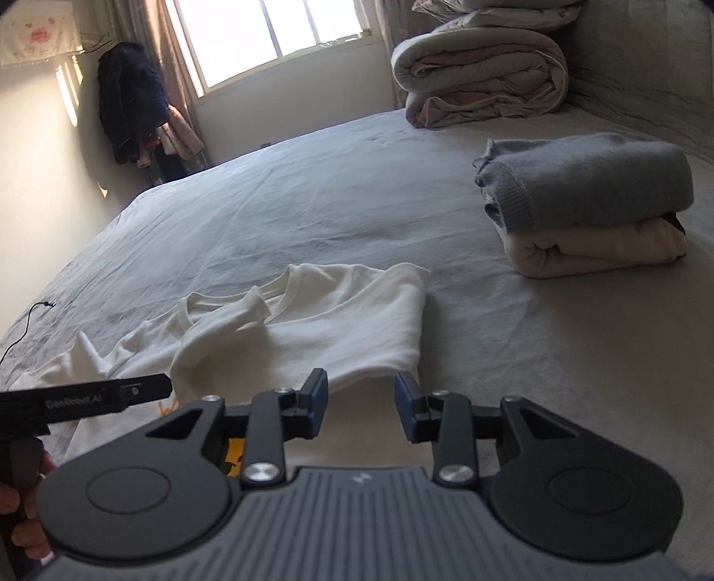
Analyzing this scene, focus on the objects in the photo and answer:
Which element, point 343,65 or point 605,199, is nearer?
point 605,199

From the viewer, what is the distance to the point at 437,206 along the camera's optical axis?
0.407 metres

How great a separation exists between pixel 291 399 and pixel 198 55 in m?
2.908

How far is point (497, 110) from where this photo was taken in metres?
0.734

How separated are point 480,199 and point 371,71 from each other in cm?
212.4

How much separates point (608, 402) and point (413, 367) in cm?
12.7

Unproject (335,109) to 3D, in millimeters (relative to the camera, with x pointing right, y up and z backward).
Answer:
(-174, 1350, -2121)

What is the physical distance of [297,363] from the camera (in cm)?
24.3

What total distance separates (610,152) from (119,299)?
706mm

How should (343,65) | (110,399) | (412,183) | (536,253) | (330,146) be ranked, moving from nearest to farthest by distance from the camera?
(110,399), (536,253), (412,183), (330,146), (343,65)

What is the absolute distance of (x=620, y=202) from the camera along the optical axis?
7.46 inches

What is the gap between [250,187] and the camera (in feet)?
2.539

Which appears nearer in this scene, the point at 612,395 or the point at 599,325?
the point at 612,395

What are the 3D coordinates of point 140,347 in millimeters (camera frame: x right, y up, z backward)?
(-261, -60, -331)

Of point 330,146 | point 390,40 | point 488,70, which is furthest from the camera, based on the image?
point 390,40

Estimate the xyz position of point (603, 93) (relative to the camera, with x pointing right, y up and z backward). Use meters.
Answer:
(0.638, 0.532, -0.565)

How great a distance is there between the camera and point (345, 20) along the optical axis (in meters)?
1.812

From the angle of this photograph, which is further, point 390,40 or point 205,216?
point 390,40

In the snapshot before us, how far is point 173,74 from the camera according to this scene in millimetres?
1795

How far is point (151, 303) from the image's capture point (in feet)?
1.390

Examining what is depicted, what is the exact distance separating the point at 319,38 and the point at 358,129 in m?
1.624

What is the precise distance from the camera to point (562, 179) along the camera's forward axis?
200 mm

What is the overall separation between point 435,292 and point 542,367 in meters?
0.118
